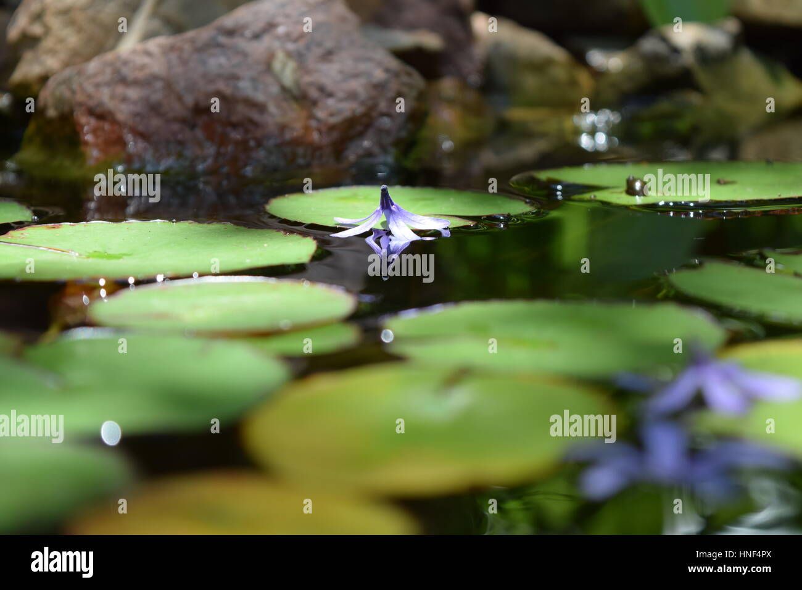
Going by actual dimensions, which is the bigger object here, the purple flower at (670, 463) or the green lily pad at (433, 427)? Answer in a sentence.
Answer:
The green lily pad comes out bigger.
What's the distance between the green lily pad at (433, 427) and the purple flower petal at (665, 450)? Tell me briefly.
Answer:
Around 5.3 centimetres.
